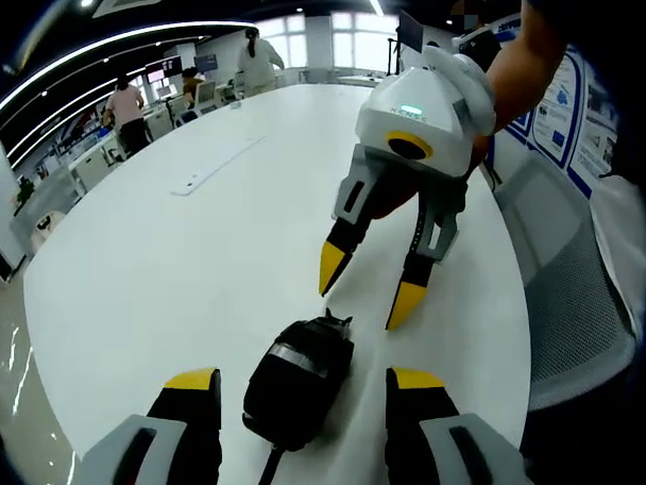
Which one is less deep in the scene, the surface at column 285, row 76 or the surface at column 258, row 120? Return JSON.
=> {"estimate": "surface at column 258, row 120"}
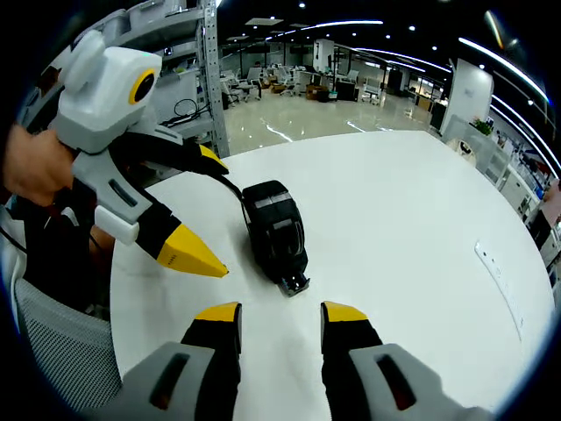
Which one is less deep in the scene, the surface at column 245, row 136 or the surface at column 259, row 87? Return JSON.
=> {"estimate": "surface at column 245, row 136"}
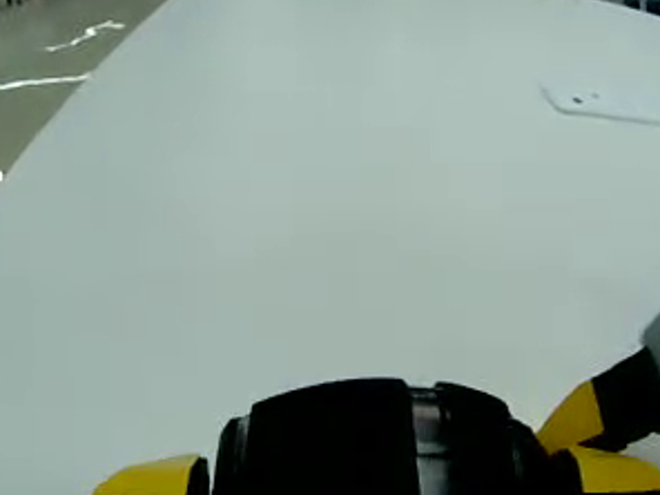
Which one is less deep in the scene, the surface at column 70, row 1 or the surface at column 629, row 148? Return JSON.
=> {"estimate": "surface at column 629, row 148"}
